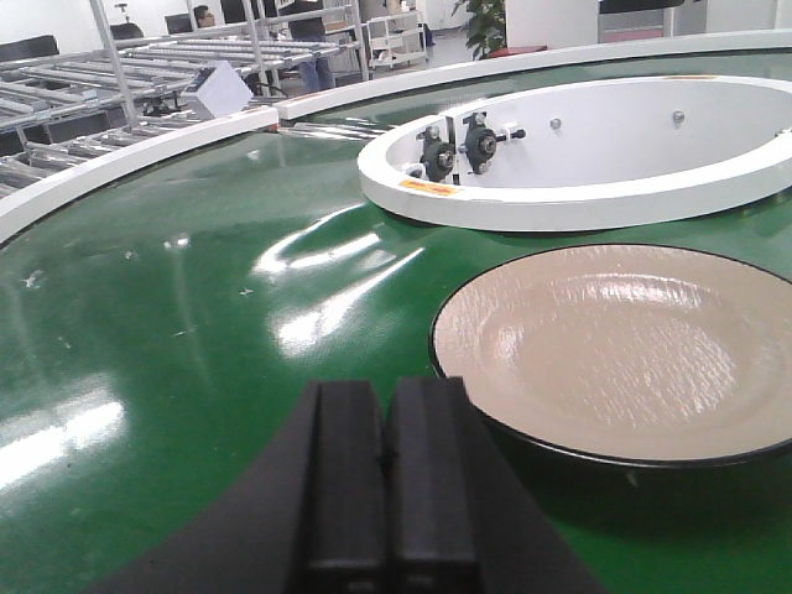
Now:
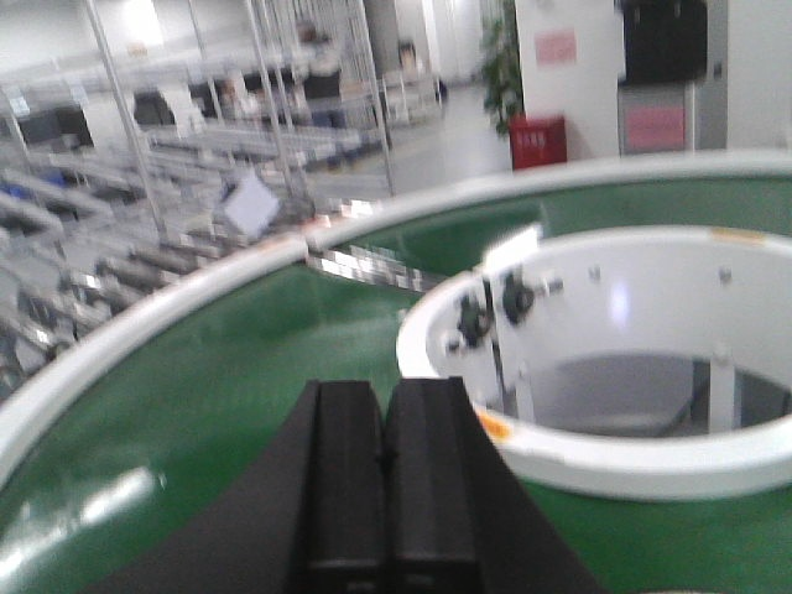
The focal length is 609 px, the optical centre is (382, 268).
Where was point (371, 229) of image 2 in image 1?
[343, 102]
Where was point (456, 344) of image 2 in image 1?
[417, 172]
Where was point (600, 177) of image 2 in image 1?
[571, 59]
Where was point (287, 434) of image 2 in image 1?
on the gripper
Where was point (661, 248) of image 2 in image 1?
[620, 93]
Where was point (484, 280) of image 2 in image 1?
[447, 116]
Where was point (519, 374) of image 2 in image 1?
hidden
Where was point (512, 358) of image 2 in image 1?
hidden
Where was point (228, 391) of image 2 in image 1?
[194, 206]
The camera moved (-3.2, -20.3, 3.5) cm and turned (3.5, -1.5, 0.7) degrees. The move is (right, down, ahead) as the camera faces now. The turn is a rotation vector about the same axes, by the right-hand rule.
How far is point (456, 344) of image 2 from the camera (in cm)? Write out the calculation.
In image 1: (417, 172)
Lens distortion: small
Without the rotation = (417, 172) rotated by (-3.5, 1.5, -0.7) degrees = (432, 209)
Shift in y = 209 - 344 = -135 px
Pixels from centre = 209 - 268 = -59 px
Depth = (focal length · move down - pixels from centre · move ahead) / shift = (609 · (-20.3) - (-59) · 3.5) / (-135) = (-12362.7 - (-206.5)) / (-135) = -12156.2 / (-135) = 90.0 cm
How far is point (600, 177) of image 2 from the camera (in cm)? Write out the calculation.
In image 1: (571, 59)
Lens distortion: small
Without the rotation = (571, 59) rotated by (-3.5, 1.5, -0.7) degrees = (583, 96)
Shift in y = 96 - 177 = -81 px
Pixels from centre = 96 - 268 = -172 px
Depth = (focal length · move down - pixels from centre · move ahead) / shift = (609 · (-20.3) - (-172) · 3.5) / (-81) = (-12362.7 - (-602)) / (-81) = -11760.7 / (-81) = 145.2 cm
